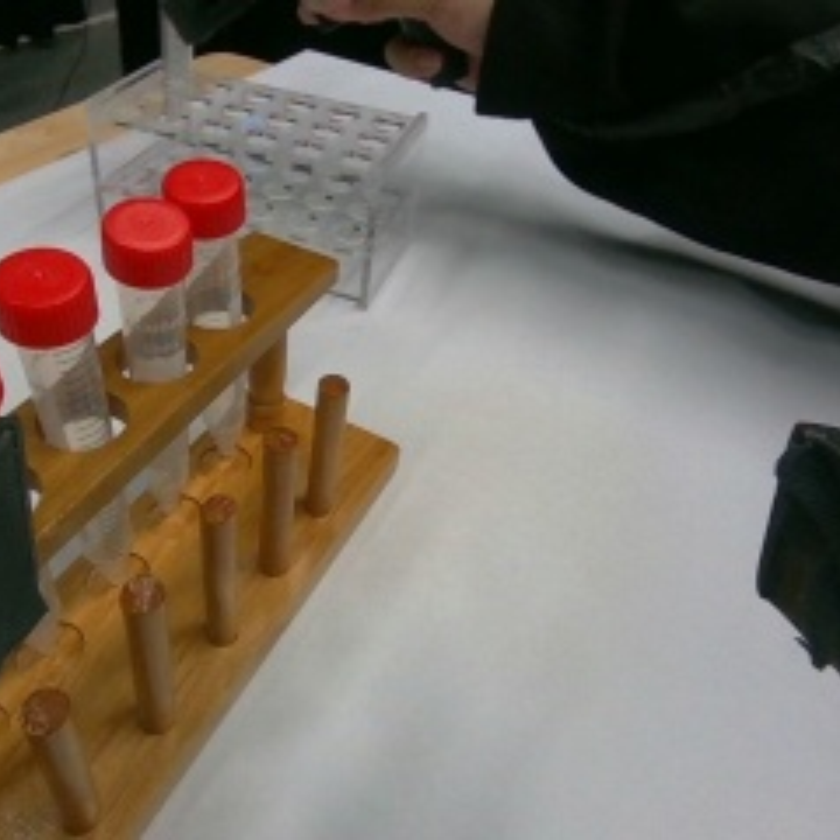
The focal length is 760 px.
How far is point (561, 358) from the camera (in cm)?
36.6
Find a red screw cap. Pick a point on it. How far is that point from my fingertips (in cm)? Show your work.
Where the fingertips would meet: pixel (395, 464), depth ≈ 11.2 cm
Red screw cap: pixel (148, 229), depth ≈ 17.1 cm
Forward = object depth − fingertip depth = 17.1 − 11.2 = 5.9 cm
Right of the fingertips ≈ -5.0 cm
Down from the fingertips ≈ -5.0 cm
Total distance = √(forward² + right² + down²) = √(5.9² + (-5.0)² + (-5.0)²) = 9.2 cm
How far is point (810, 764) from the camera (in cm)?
22.3
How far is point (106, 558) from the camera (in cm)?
22.3
